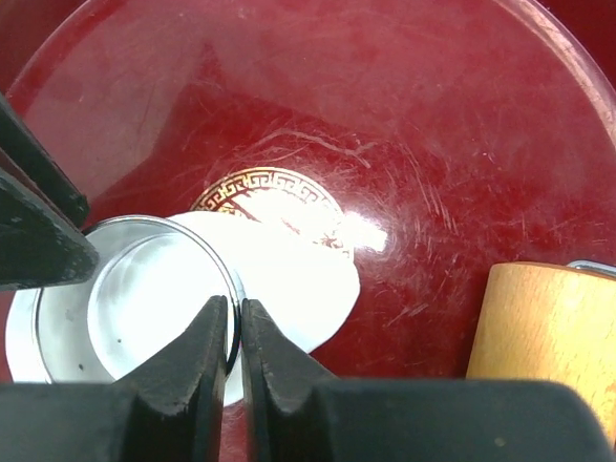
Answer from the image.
**Question:** If this photo were flipped horizontally, would the wooden rolling pin appear on the right or left side of the gripper? Format: JSON
**Answer:** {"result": "left"}

**Question:** Which way should I slide the crop box to centre the red plate at pixel (x=467, y=124), right or left? Format: JSON
**Answer:** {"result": "right"}

